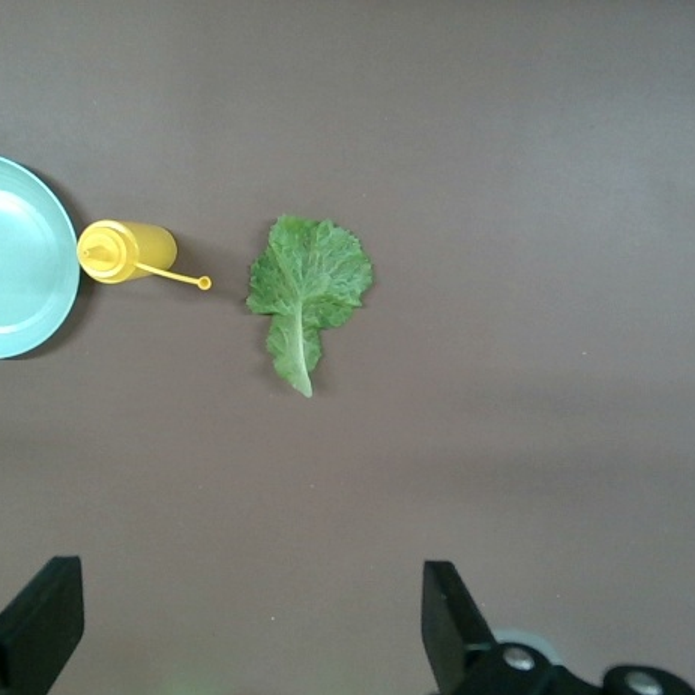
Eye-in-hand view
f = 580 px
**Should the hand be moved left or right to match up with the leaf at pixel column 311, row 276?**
It's right for the leaf at pixel column 311, row 276.

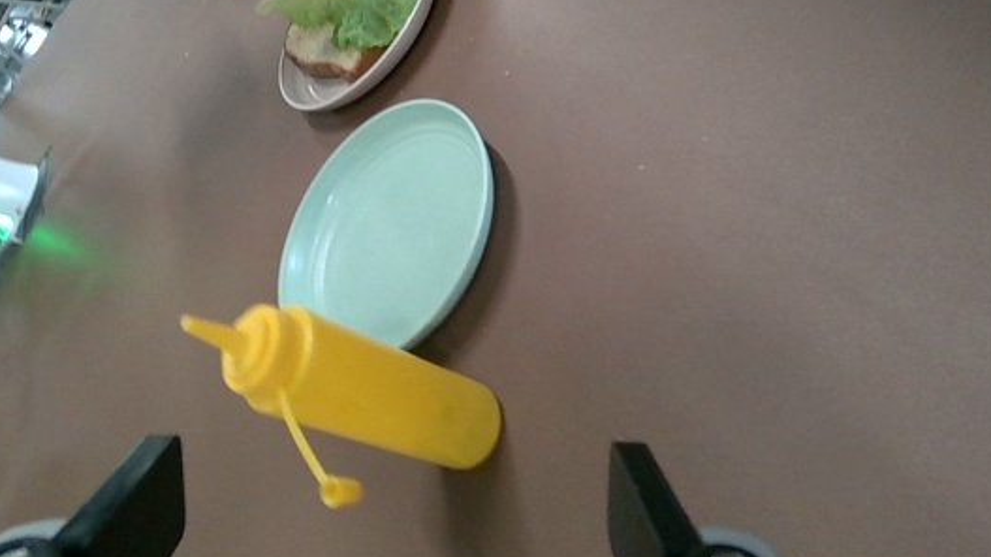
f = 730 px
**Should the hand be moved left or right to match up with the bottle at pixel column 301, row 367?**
It's left for the bottle at pixel column 301, row 367.

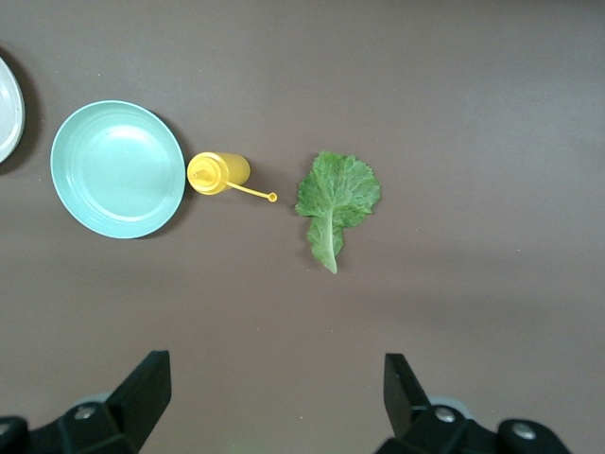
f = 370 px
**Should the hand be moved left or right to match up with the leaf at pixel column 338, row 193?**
It's right for the leaf at pixel column 338, row 193.

